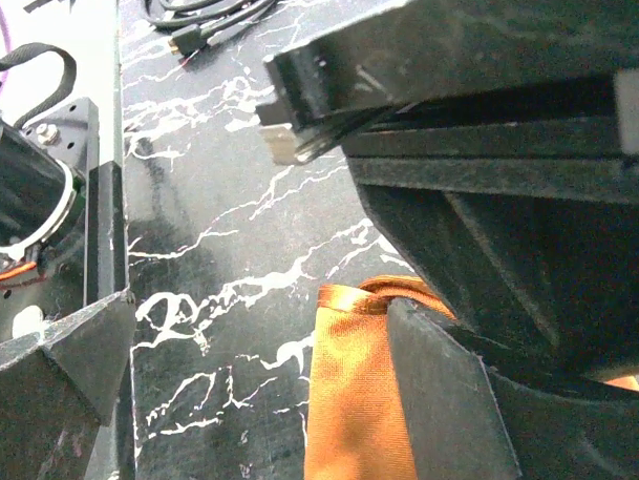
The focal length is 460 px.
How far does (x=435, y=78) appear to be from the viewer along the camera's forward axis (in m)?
0.049

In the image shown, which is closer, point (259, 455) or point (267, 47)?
point (259, 455)

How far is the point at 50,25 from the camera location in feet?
1.337

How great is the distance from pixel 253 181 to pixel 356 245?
0.070 meters

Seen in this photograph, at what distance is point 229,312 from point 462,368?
129mm

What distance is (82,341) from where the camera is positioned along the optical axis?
0.341 feet

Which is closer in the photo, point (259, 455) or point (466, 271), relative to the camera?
point (466, 271)

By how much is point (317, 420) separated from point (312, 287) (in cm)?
5.6

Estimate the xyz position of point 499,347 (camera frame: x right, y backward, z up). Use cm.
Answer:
(3.7, -9.7, -2.2)

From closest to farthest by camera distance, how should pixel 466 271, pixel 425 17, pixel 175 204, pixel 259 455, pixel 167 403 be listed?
1. pixel 425 17
2. pixel 466 271
3. pixel 259 455
4. pixel 167 403
5. pixel 175 204

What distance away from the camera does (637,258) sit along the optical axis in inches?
2.77

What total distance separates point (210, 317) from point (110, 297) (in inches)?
2.93

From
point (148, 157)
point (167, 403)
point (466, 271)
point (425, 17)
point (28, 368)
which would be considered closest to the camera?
point (425, 17)

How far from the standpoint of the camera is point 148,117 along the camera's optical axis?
29.0 cm

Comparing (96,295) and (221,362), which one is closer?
(221,362)

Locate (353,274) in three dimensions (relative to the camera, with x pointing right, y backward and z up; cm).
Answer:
(1.3, -19.1, -1.4)

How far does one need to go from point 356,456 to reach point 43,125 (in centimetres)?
30.2

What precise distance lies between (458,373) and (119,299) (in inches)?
3.80

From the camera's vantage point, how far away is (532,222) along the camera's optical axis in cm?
8.3

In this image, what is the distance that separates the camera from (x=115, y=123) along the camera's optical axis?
0.976 feet

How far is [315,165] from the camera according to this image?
0.743ft

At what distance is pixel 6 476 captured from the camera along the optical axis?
0.073 meters

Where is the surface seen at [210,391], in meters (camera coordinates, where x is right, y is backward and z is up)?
(-0.045, -0.184, -0.063)
